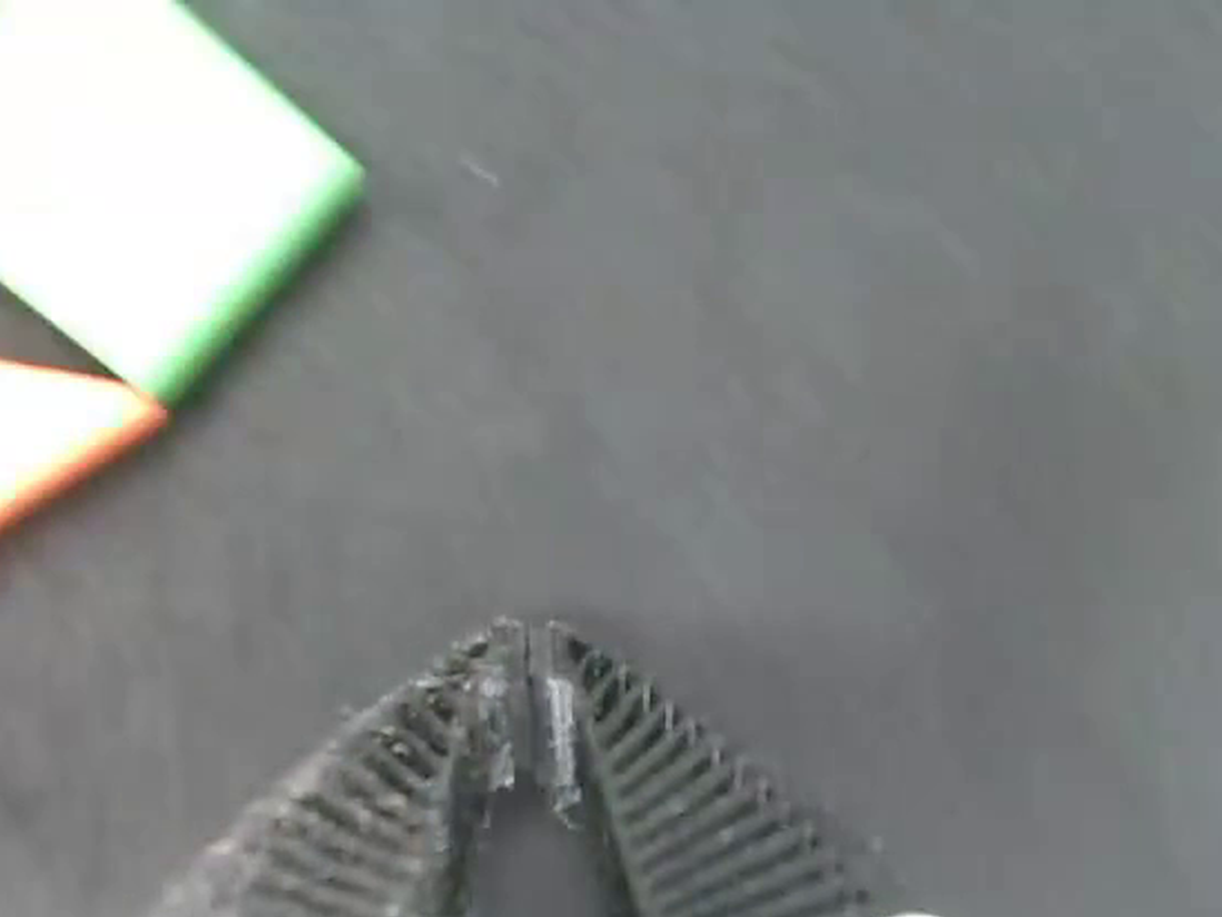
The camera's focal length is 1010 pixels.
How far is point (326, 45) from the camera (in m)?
0.130
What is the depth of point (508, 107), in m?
0.136
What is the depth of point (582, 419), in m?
0.139
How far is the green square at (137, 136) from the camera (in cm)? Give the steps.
Physical size: about 3.8 cm
Edges: (6, 284), (221, 43)
Apparent size = sqrt((221 - 6)^2 + (284 - 43)^2) = 323 px
Depth = focal length * physical size / apparent size = 1010 * 3.8 / 323 = 11.9 cm
